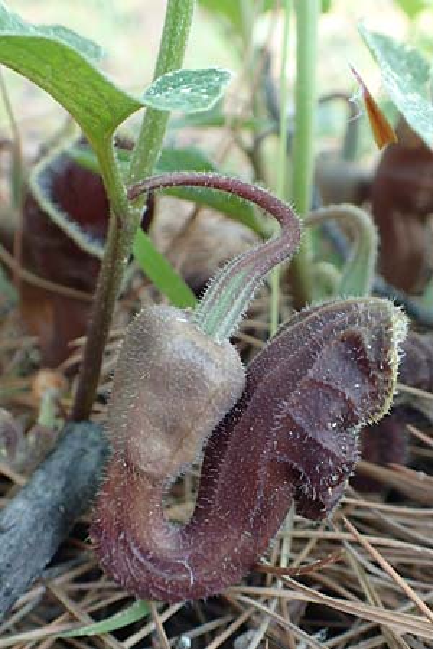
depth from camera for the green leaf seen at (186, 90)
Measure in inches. 5.5 in
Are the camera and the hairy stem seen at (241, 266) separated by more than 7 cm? Yep
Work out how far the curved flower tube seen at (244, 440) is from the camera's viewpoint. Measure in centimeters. 15.5 cm
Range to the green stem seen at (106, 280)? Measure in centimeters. 16.9 cm
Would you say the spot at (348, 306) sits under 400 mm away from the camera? Yep
